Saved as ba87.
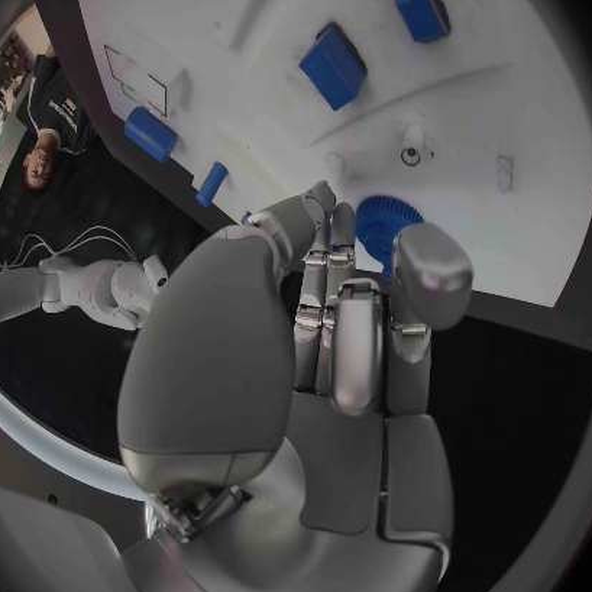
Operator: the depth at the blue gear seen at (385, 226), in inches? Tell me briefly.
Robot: That's 5 inches.
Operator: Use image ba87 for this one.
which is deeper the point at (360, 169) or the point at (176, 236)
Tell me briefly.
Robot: The point at (176, 236) is deeper.
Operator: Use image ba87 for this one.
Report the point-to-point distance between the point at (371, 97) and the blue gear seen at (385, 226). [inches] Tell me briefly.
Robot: It comes to 3 inches.
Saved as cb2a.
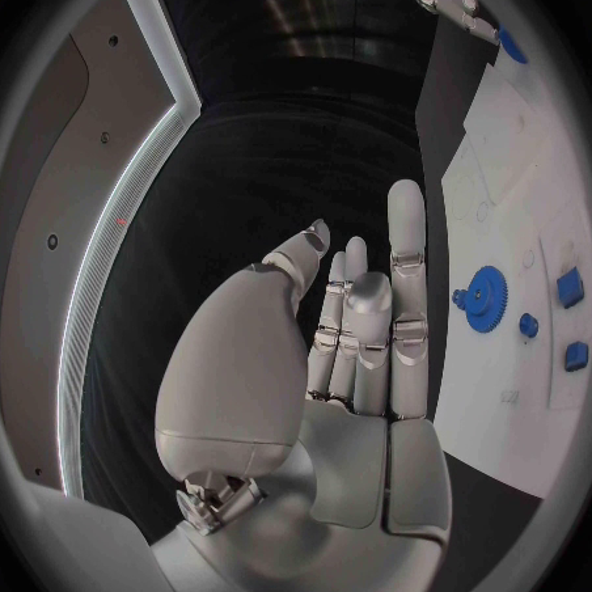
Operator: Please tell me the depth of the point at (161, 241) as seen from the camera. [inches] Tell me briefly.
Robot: It's about 30 inches away.
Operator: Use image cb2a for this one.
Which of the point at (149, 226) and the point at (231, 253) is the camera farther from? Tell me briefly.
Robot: That would be the point at (149, 226).
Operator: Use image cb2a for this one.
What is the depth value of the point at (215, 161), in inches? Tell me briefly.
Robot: Estimated at 33 inches.
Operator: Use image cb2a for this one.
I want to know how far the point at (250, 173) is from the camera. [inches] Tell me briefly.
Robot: Close to 30 inches.
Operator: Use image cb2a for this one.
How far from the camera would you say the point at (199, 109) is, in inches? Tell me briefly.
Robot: 43 inches or so.
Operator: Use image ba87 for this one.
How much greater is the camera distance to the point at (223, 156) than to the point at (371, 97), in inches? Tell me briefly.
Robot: The point at (223, 156) sits 4 inches further back.
